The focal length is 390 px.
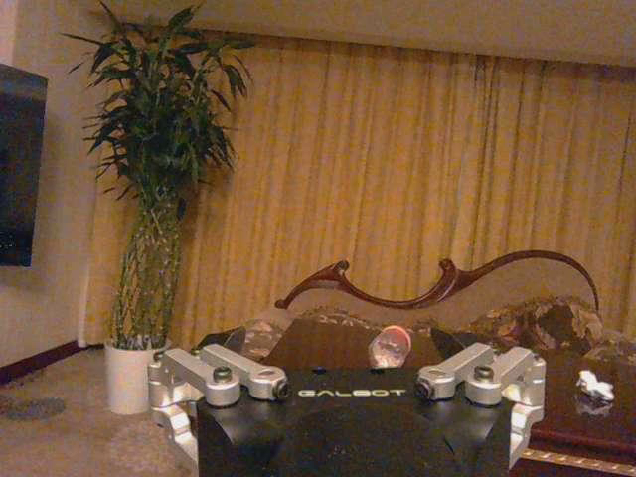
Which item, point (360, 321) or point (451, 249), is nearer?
point (360, 321)

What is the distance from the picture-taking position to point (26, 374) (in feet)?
7.509

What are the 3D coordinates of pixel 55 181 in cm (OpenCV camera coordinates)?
(-162.7, -38.1, 238.1)

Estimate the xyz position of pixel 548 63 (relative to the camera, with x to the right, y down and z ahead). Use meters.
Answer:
(1.527, -1.207, 2.593)

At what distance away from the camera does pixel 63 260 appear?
8.278 feet

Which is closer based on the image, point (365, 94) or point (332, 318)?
point (332, 318)

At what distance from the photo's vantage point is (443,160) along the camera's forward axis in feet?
8.551

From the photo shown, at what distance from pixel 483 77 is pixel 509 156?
56.2cm

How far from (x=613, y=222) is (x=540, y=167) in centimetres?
59.7

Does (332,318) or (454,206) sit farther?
(454,206)

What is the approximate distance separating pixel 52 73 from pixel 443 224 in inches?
100.83

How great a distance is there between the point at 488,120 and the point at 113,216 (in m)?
2.653

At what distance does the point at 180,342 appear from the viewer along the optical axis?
2661 millimetres

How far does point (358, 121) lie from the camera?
2648 millimetres

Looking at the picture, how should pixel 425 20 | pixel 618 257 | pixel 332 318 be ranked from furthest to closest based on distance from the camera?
pixel 618 257, pixel 425 20, pixel 332 318

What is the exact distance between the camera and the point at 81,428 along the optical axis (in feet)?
5.993

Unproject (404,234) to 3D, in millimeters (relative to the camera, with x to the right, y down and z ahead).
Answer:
(576, -63, 2649)

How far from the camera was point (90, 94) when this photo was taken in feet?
8.458

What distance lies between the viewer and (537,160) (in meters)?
2.587

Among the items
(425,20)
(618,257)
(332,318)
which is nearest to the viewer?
(332,318)

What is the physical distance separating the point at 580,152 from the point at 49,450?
337.2cm

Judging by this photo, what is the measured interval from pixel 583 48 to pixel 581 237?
1.166 meters

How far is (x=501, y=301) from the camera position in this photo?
1.994m
